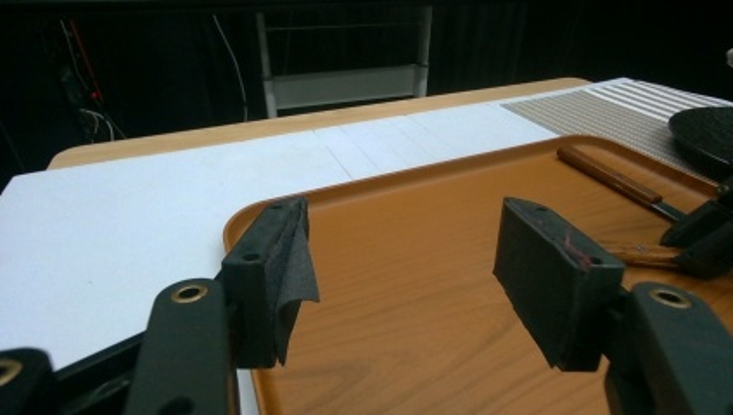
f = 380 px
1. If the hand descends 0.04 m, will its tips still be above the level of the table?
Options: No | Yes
Yes
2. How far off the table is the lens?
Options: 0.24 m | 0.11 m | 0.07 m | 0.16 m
0.16 m
